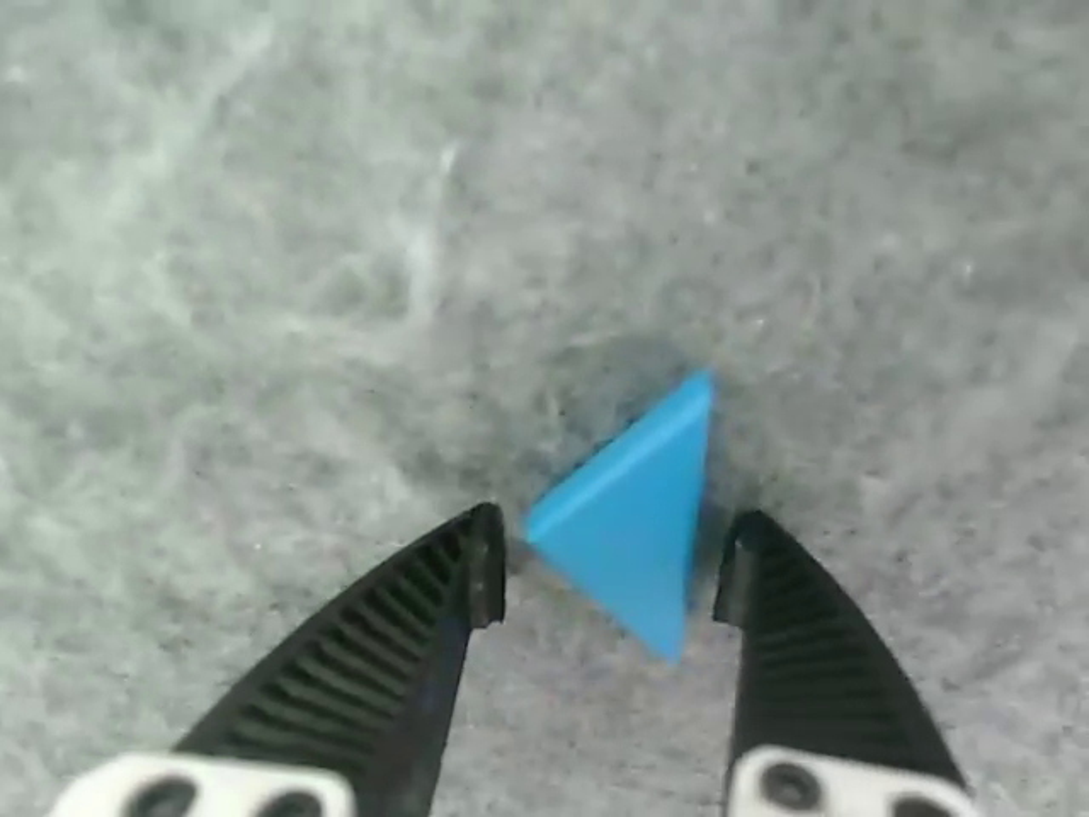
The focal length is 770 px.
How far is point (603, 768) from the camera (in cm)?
14.6
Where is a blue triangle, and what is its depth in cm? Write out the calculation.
Pixel: (633, 513)
Edges: (545, 495), (700, 517)
Apparent size = sqrt((700 - 545)^2 + (517 - 495)^2) = 157 px
Physical size ≈ 2.3 cm
Depth = focal length * physical size / apparent size = 770 * 2.3 / 157 = 11.3 cm
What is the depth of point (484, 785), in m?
0.148
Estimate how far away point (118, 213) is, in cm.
10.2
